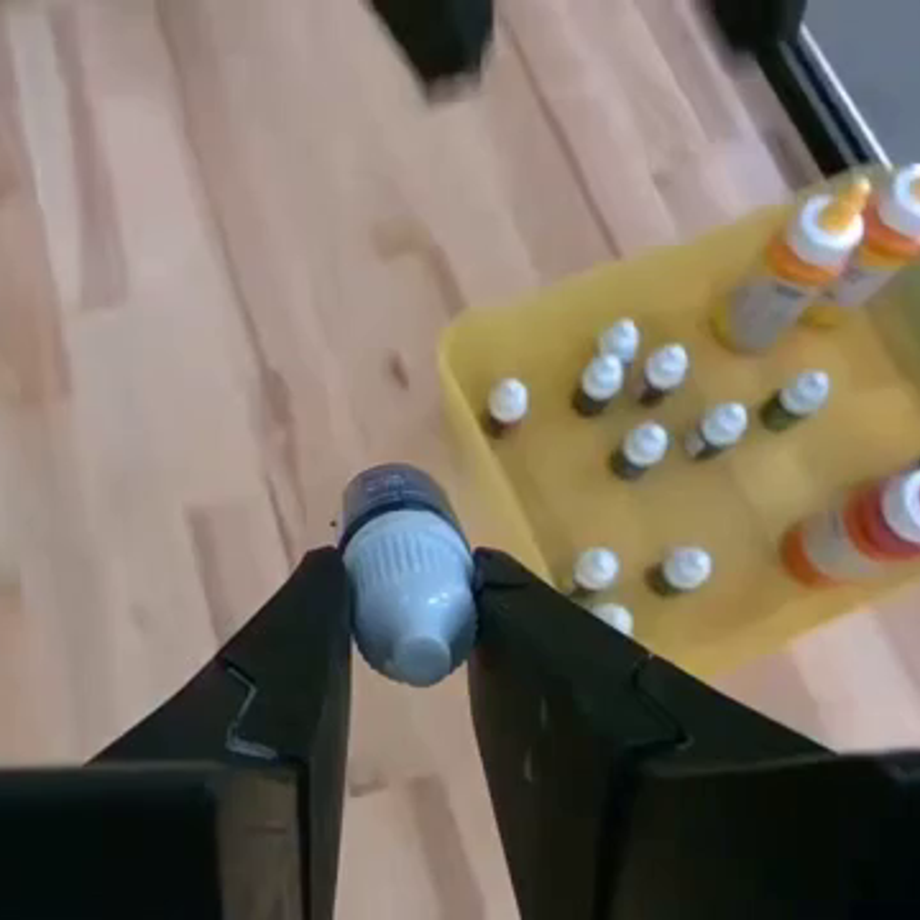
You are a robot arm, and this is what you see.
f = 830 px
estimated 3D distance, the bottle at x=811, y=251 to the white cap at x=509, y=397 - 147 millimeters.
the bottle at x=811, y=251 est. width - 32 millimeters.
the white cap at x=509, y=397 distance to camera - 401 millimeters.
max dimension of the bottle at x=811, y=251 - 106 millimeters.
